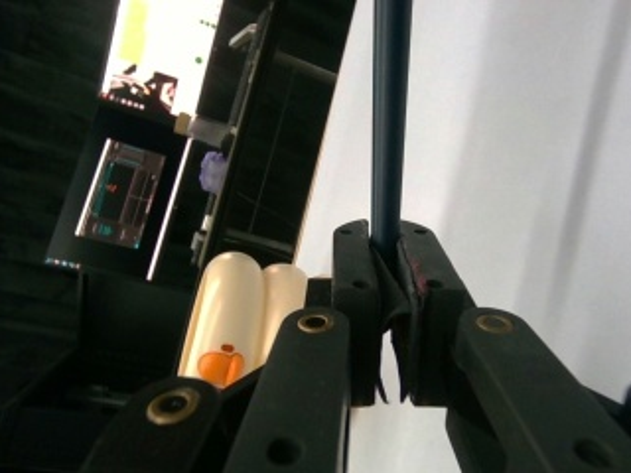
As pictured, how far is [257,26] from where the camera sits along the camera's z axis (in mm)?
1556

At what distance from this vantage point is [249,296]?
231mm

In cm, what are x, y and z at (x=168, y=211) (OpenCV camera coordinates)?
(-54.8, -9.3, 162.9)

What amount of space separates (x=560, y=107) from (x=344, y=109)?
30.7 centimetres

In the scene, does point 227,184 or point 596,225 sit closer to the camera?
point 596,225

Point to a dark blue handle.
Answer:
(391, 119)

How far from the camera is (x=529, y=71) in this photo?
17.6 cm

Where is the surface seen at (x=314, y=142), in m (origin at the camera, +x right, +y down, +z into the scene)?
(-0.001, -0.404, 1.843)

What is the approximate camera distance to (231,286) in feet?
0.76

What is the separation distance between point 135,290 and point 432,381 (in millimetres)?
1703

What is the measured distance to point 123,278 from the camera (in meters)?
1.60

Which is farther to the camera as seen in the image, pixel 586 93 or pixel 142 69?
pixel 142 69

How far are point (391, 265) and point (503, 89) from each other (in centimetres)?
13.1

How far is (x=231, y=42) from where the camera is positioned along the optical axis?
1742mm

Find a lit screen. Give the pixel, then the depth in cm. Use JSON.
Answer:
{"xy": [160, 50], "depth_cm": 160.1}

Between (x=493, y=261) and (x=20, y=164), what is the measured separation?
7.101 ft

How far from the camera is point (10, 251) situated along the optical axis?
1.88 meters

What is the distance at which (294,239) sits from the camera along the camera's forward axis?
70.03 inches

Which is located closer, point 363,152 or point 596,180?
point 596,180
